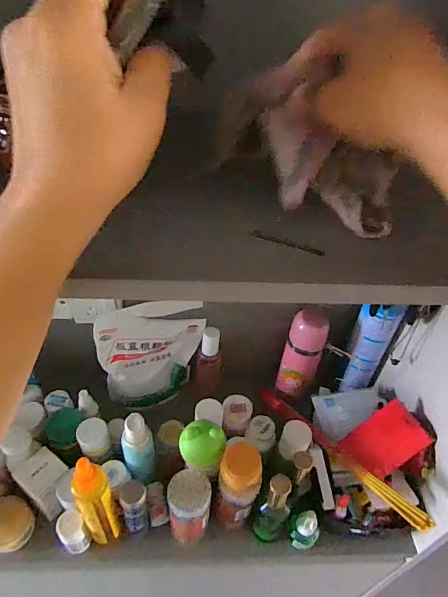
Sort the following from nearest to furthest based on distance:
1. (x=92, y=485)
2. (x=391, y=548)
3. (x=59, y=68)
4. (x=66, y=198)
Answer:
1. (x=59, y=68)
2. (x=66, y=198)
3. (x=92, y=485)
4. (x=391, y=548)

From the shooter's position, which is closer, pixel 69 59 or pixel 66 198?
pixel 69 59

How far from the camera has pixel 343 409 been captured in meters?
0.682

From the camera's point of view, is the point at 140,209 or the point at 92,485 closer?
the point at 92,485

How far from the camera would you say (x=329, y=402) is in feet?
2.186

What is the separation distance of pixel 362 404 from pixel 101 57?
66.9 centimetres

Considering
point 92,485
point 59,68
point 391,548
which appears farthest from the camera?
point 391,548

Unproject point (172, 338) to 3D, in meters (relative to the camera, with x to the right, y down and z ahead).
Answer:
(-0.089, 0.069, 0.707)

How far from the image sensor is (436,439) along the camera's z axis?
0.586m

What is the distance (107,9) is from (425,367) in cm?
61.5

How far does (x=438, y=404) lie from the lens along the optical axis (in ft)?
1.939

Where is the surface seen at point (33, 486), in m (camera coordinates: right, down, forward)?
(-0.272, 0.269, 0.581)

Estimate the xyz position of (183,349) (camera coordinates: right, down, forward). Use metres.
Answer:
(-0.075, 0.094, 0.752)

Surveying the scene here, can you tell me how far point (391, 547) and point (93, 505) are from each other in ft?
1.554

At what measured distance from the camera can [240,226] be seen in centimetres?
68.9

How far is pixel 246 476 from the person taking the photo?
0.543m

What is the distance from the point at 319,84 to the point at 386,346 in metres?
0.575

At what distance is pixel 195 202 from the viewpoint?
66.8cm

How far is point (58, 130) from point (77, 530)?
22.77 inches

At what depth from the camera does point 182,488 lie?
0.551 m

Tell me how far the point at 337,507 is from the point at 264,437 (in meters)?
0.139

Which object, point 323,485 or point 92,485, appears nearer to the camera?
point 92,485

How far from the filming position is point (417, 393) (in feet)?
2.091
